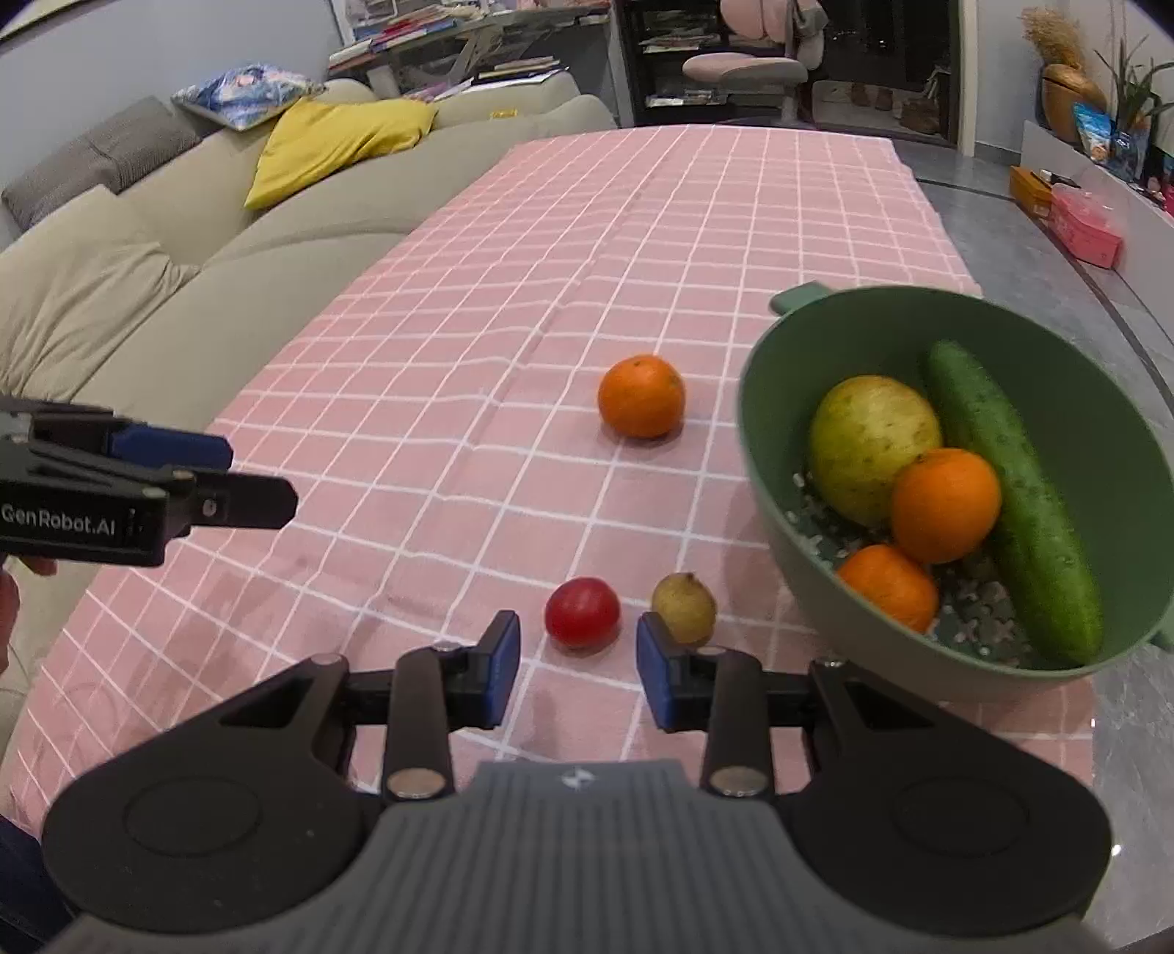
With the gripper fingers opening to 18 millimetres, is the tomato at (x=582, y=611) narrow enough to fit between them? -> No
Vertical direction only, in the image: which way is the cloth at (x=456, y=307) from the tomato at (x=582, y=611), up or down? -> up
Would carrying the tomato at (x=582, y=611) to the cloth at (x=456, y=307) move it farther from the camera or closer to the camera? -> farther
